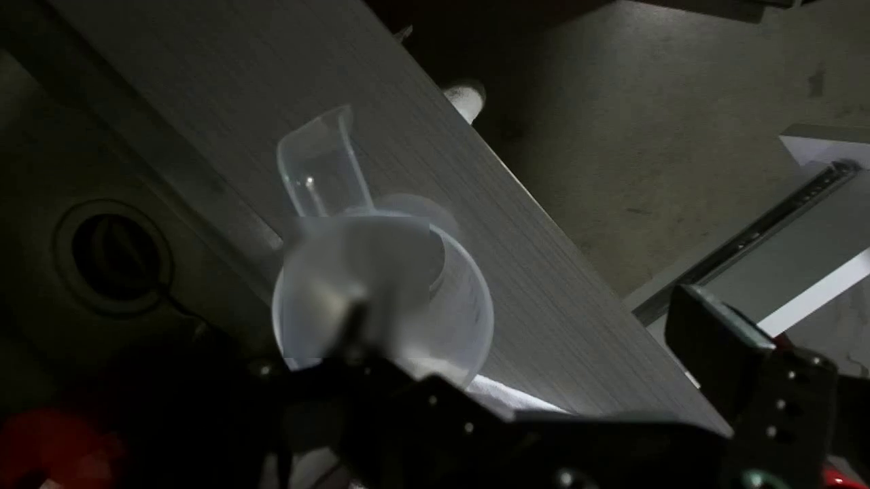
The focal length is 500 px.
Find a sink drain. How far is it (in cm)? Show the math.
Location: (113, 257)
Opposite edges: (56, 257), (170, 257)
Apparent span = 170 - 56 = 114 px
True span: about 11.4 cm
Distance = focal length * true span / apparent span = 500 * 11.4 / 114 = 50.0 cm
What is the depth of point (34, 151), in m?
0.455
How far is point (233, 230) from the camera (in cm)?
26.9
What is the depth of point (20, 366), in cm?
50.1
